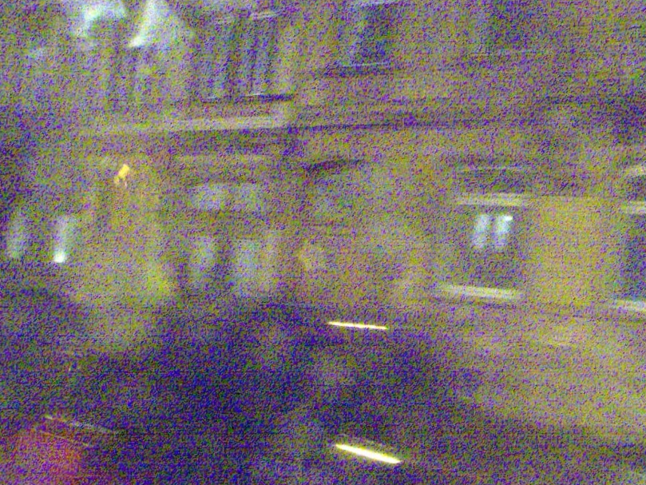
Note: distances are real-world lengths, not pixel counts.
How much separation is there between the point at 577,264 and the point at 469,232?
137 inches

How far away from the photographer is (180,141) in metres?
16.7

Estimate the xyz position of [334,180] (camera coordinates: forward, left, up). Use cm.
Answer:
(1526, -26, 111)

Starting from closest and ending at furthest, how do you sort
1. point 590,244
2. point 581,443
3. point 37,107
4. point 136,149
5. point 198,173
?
point 581,443, point 590,244, point 198,173, point 136,149, point 37,107

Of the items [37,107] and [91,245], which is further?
[37,107]

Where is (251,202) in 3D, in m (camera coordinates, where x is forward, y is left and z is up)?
(18.72, 1.58, 0.84)

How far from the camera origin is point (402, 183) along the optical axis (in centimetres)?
1595

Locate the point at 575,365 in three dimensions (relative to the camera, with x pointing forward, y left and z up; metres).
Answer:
(11.28, -3.76, -1.73)

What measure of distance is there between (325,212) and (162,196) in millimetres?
3675

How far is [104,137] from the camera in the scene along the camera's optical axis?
1877cm

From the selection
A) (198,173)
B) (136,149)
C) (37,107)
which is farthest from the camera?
(37,107)

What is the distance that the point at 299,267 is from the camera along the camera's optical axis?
15.1 metres

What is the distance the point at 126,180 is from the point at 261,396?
16395 mm

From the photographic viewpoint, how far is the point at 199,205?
17549 mm

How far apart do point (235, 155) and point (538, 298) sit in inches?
275

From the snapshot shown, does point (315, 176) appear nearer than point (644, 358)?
No

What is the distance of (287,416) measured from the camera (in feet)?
8.39

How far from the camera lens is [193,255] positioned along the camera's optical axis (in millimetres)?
17056

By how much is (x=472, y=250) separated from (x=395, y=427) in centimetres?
1274

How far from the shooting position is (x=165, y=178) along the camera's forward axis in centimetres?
1720

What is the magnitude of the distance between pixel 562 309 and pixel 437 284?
7.59ft

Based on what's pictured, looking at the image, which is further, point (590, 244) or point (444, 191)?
point (444, 191)

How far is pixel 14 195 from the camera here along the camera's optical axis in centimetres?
2119
